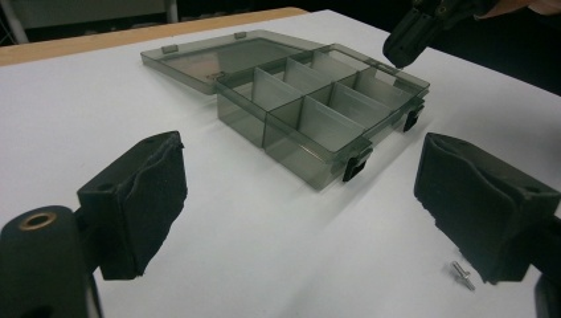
Query: What depth would a depth sensor at the camera report for pixel (x=290, y=305)? A rough figure will do. Answer in a sentence.
Result: The image puts pixel (x=290, y=305) at a depth of 16 cm.
Query: Is it pixel (x=290, y=73) or pixel (x=445, y=78) that's farther from the camera? Answer in a sentence.
Result: Between pixel (x=445, y=78) and pixel (x=290, y=73), the one that lies farther from the camera is pixel (x=445, y=78).
Query: Distance of pixel (x=459, y=235) from camera < 20 cm? Write 1 for yes and 0 for no.
Result: 1
Query: Can you tell how far pixel (x=267, y=296) is from the camera? A rough figure will do. Answer in a sentence.
Result: The range from the camera to pixel (x=267, y=296) is 16 cm.
